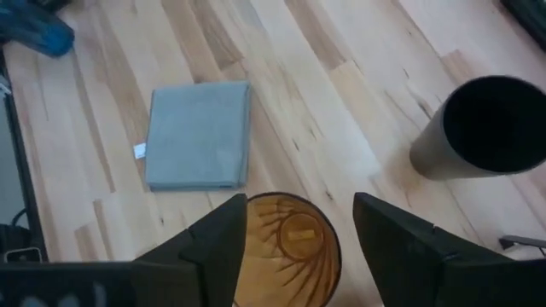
**Someone directly behind the camera, looking where it looks, wants to face the black cup. Should they turn left or right?
A) right B) left**
A) right

**If this photo were flipped vertically, would the black cup appear on the left or right side of the gripper?
A) left B) right**
B) right

